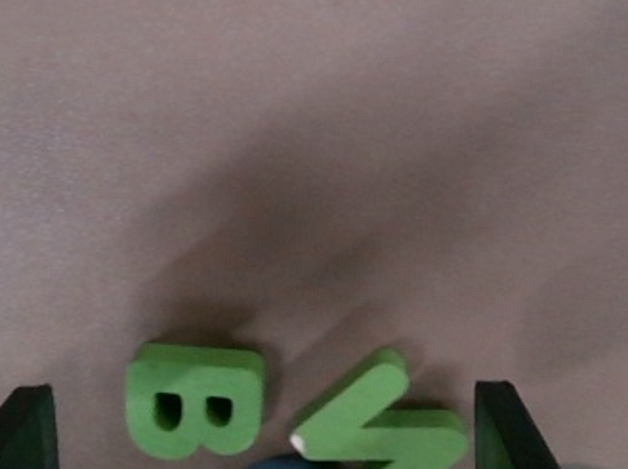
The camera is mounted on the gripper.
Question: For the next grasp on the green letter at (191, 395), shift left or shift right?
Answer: left

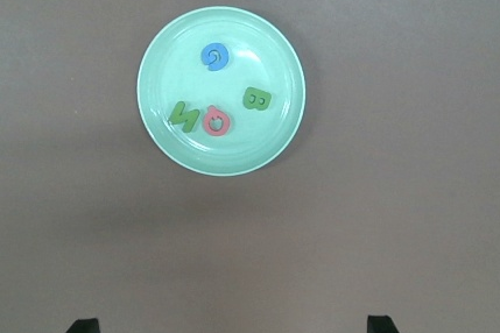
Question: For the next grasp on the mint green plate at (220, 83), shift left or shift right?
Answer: left

